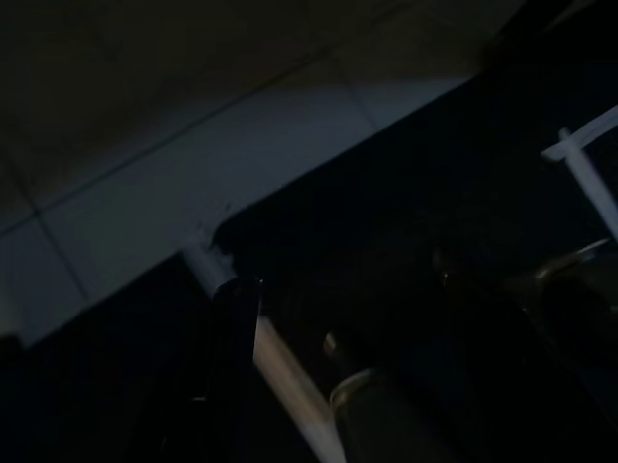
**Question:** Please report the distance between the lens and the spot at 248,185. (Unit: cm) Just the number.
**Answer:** 69.2

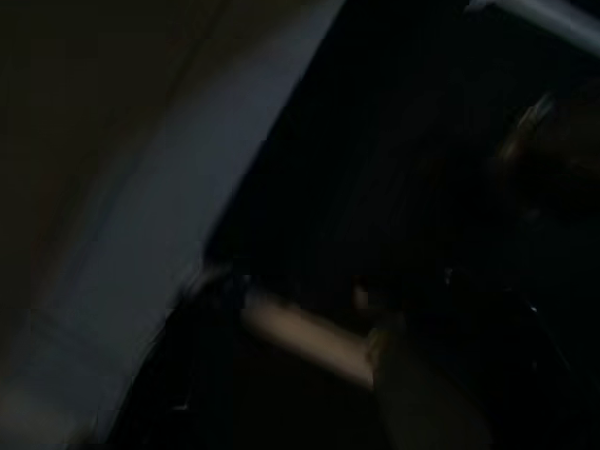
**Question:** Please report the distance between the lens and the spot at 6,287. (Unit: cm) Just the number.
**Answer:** 80.0

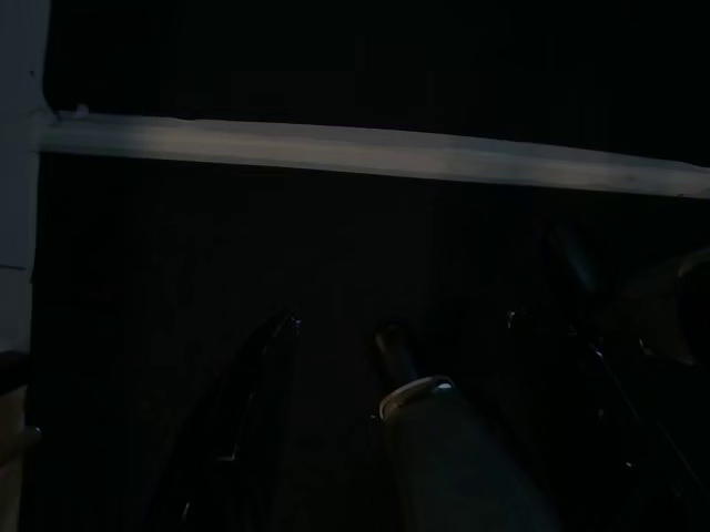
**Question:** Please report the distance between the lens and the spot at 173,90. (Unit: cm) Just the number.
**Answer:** 66.5

